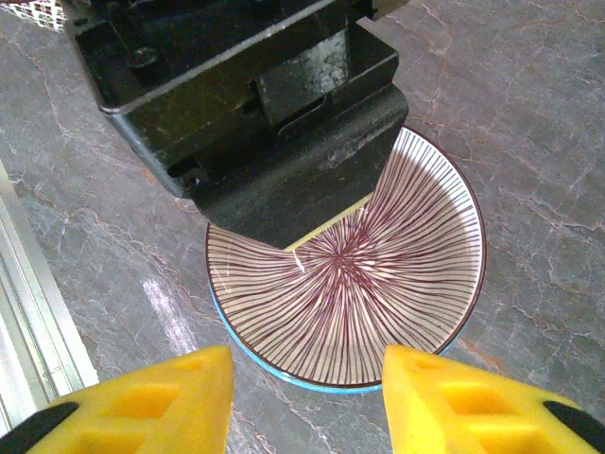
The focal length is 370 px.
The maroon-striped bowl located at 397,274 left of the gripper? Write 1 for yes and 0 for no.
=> 0
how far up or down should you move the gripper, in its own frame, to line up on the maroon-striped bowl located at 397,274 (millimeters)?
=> down: 30
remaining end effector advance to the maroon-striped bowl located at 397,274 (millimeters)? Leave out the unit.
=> 85
